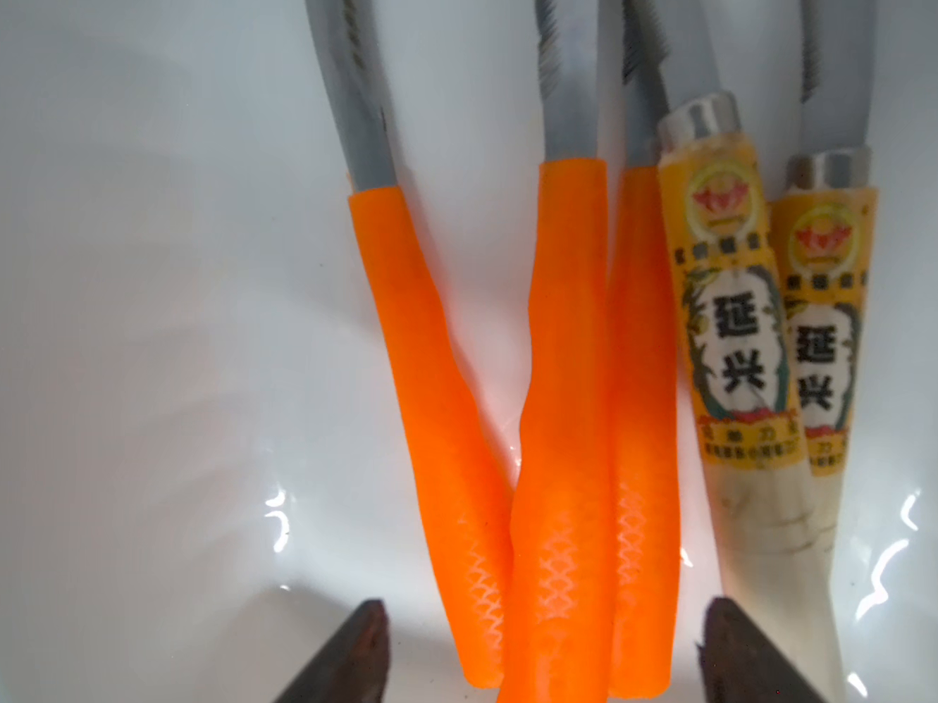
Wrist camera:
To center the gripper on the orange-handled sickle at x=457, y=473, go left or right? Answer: Left.
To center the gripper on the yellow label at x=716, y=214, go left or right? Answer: Right.
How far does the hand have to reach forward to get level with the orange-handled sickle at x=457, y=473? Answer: 4.4 cm.
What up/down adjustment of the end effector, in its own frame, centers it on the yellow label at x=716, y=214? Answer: Up by 6.8 cm.
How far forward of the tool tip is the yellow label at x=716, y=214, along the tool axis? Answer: 4.1 cm.
